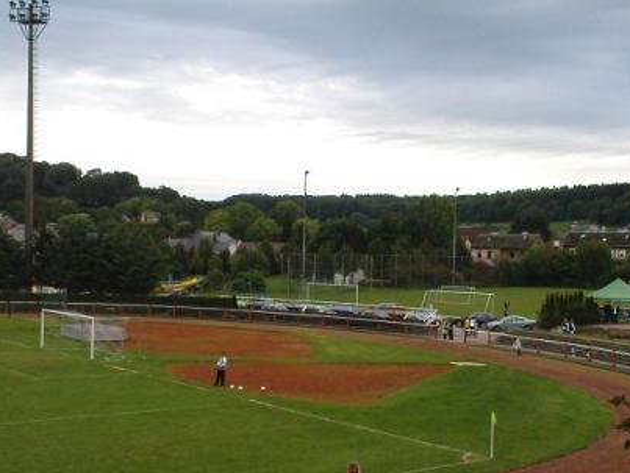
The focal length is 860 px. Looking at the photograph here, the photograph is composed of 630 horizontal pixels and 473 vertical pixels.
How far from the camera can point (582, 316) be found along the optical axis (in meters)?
57.0

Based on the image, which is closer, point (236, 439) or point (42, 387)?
point (236, 439)

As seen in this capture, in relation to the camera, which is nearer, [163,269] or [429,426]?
[429,426]

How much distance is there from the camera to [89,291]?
75192 millimetres

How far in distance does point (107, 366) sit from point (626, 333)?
3172 centimetres

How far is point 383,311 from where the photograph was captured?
65.2 meters

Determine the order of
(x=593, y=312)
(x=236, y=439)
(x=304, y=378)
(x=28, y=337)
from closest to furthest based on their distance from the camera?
(x=236, y=439) → (x=304, y=378) → (x=28, y=337) → (x=593, y=312)

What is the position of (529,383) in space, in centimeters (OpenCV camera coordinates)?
(874, 600, 3498)

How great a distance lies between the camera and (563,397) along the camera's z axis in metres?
32.4

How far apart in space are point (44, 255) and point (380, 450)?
190 ft

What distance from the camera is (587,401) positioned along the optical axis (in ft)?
104

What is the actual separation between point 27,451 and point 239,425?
21.1ft

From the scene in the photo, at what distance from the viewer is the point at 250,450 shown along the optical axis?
22476 mm

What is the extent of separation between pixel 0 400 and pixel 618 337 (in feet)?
122

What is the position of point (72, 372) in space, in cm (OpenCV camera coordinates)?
(-1021, 573, 3616)

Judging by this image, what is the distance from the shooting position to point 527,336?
5280 centimetres

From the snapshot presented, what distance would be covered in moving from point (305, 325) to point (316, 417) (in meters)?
35.3

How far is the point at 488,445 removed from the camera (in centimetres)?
2410

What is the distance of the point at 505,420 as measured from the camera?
27.7 metres

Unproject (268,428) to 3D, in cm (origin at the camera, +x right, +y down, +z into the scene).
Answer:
(-139, 570, 2537)

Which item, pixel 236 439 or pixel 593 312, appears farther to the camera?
pixel 593 312

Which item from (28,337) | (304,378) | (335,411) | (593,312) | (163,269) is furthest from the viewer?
(163,269)

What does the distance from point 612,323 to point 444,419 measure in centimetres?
3483
